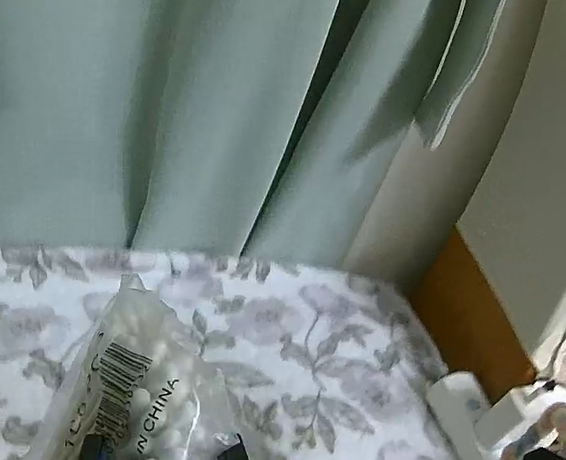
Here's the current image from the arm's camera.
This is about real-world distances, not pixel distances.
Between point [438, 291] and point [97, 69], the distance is 0.40 m.
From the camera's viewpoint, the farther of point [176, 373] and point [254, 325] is point [254, 325].
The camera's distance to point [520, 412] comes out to 0.34 m.
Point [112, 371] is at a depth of 0.12 m.
